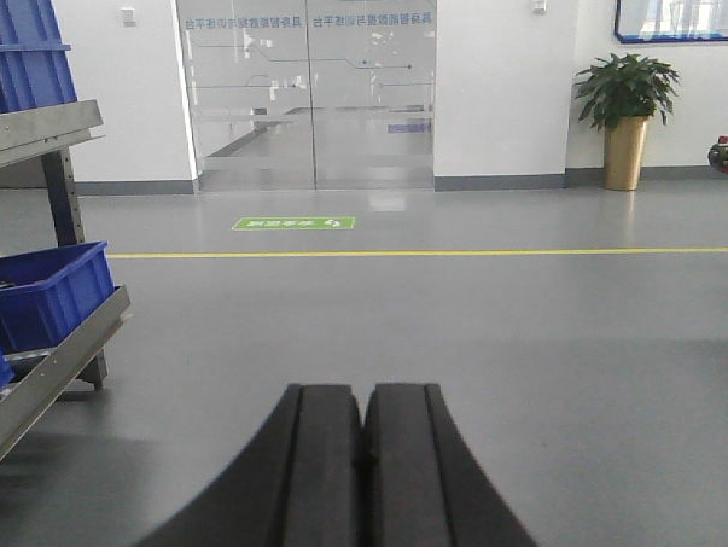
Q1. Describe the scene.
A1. A wide, mostly empty room has a smooth grey floor with a yellow line across it and a green marking beyond the line. Blue bins sit on a rack at the left, and a leafy plant in a gold pot stands by the white back wall. Glass doors with blue lettering are in the middle of that wall, and dark gripper fingers show at the bottom.

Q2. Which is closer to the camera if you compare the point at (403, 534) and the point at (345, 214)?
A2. point at (403, 534)

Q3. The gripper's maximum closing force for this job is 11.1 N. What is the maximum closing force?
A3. The maximum closing force is 11.1 N.

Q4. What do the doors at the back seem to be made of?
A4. They seem to be made of glass.

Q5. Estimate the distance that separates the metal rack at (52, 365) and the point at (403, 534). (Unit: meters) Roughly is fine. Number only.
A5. 1.4

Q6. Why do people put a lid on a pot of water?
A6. A lid traps heat so the water boils faster.

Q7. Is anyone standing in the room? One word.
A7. No

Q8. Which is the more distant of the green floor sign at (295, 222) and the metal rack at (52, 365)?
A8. green floor sign

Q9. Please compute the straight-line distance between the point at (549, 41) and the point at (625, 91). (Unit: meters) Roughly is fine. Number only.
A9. 0.6

